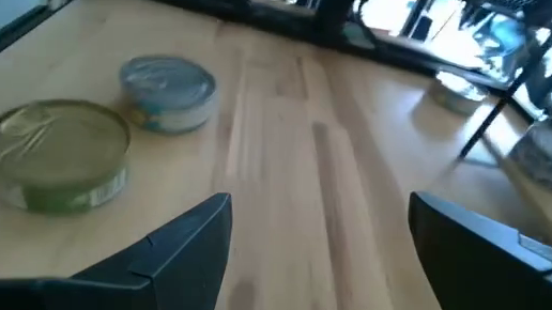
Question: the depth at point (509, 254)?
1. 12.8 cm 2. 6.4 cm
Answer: 2

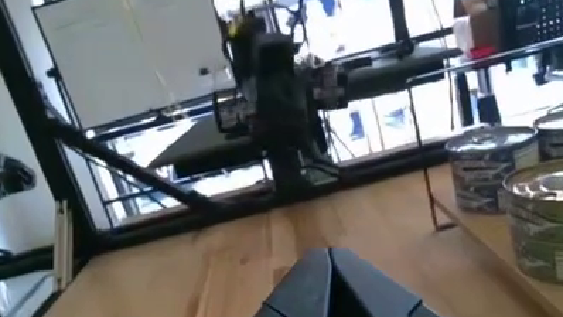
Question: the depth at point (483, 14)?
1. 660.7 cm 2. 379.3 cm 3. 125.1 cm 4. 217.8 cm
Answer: 4

